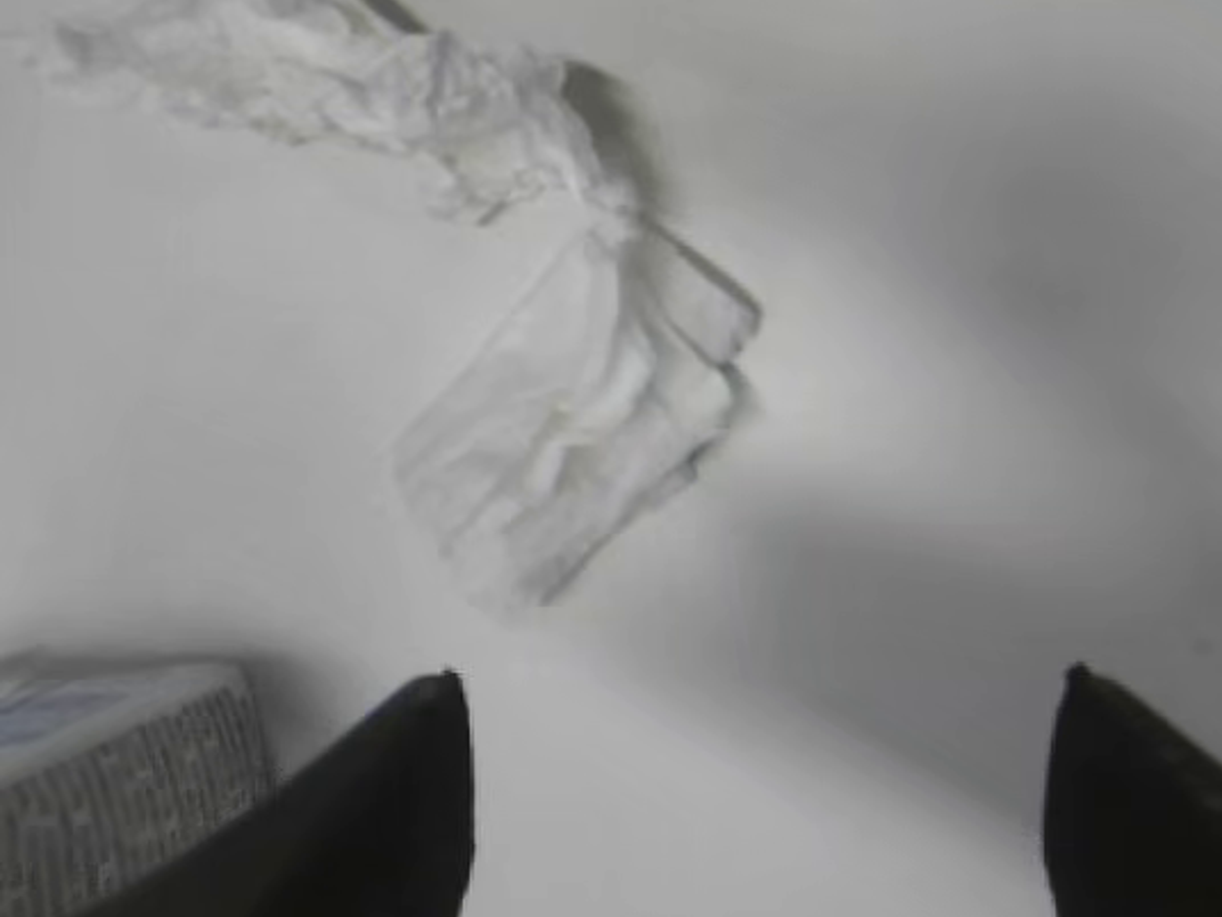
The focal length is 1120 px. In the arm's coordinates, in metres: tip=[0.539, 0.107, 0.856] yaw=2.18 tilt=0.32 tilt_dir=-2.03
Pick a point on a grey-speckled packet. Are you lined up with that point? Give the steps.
Grey-speckled packet: at (115, 774)
Going straight down, the gripper lands at: (817, 591)
Offset right in the picture ~ -0.099 m
Offset up in the picture ~ -0.020 m
Picture right, in the arm's axes = (cos(yaw), sin(yaw)) = (cos(2.18), sin(2.18)) = (-0.572, 0.820)
Picture up, in the arm's axes = (-sin(yaw), cos(yaw)) = (-0.820, -0.572)
Move = offset right * picture right + offset up * picture up = -0.099 * (-0.572, 0.820) + (-0.020) * (-0.820, -0.572) = (0.073, -0.070) m
Target = tip + move = (0.539, 0.107) + (0.073, -0.070) = (0.612, 0.037) m
Length of the move = sqrt(0.073**2 + (-0.070)**2) = 0.101 m
Lined up (within 0.02 m)? 0.101 >= 0.02, so no
